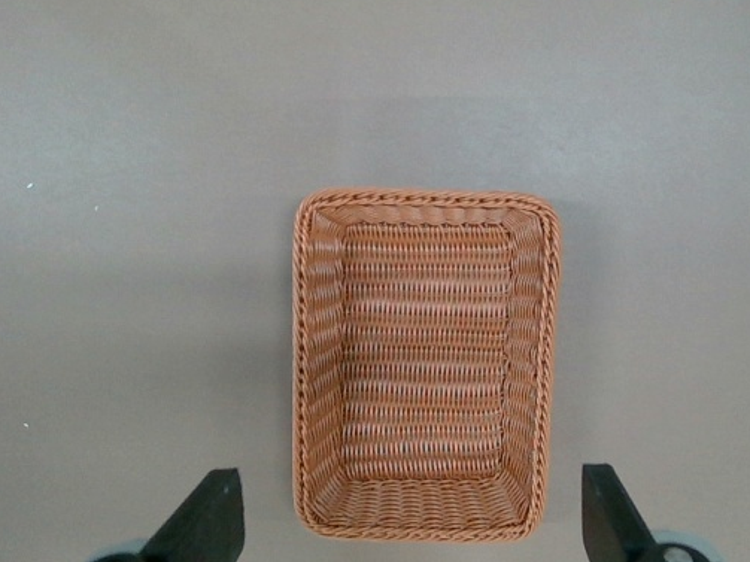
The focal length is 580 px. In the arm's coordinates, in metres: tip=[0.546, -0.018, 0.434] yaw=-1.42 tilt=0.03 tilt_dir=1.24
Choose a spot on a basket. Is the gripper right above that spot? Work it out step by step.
Basket: at (425, 289)
Spot straight below the gripper: (446, 281)
Gap right in the picture ≈ -0.021 m
Gap up in the picture ≈ -0.008 m
Picture right, in the arm's axes = (cos(yaw), sin(yaw)) = (cos(-1.42), sin(-1.42)) = (0.150, -0.989)
Picture up, in the arm's axes = (-sin(yaw), cos(yaw)) = (0.989, 0.150)
Move = gap right * picture right + gap up * picture up = -0.021 * (0.150, -0.989) + (-0.008) * (0.989, 0.150) = (-0.011, 0.020) m
New position = tip + move = (0.546, -0.018) + (-0.011, 0.020) = (0.535, 0.002) m
Distance to move = sqrt((-0.011)^2 + 0.020^2) = 0.023 m
Lined up (within 0.02 m)? 0.023 >= 0.02, so no
